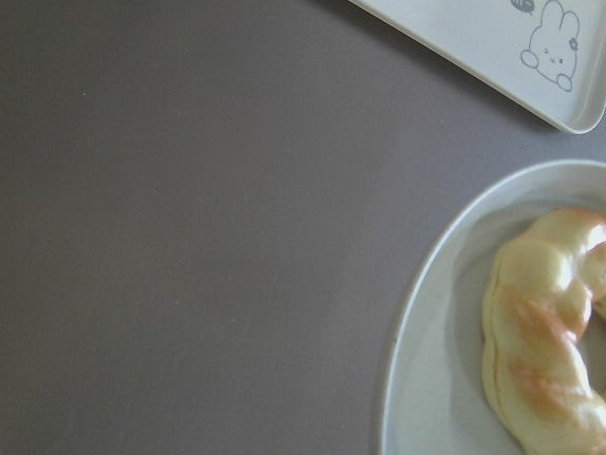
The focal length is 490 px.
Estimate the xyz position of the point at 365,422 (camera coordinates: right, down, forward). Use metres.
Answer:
(0.043, 0.133, 0.333)

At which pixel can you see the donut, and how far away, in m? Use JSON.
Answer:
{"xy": [544, 340], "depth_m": 0.167}

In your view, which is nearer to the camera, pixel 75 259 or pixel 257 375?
pixel 75 259

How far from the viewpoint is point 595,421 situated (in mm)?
165

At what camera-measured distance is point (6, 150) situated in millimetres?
247

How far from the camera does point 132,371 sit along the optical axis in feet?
0.898

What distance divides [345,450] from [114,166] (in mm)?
232

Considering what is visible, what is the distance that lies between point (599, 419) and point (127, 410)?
0.228 meters

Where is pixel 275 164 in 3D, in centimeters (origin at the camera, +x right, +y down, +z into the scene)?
(-1.7, -3.9, 30.2)

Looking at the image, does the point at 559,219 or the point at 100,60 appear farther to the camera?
the point at 100,60

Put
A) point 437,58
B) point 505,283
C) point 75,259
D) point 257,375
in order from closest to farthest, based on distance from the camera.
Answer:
point 505,283 < point 75,259 < point 257,375 < point 437,58

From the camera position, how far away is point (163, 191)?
27.7cm

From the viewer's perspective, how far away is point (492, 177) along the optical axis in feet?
1.211

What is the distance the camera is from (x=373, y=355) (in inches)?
13.15

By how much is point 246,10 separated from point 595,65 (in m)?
0.303

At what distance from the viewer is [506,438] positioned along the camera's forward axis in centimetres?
18.7

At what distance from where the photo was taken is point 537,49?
1.248 feet

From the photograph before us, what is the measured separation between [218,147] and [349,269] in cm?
11.6
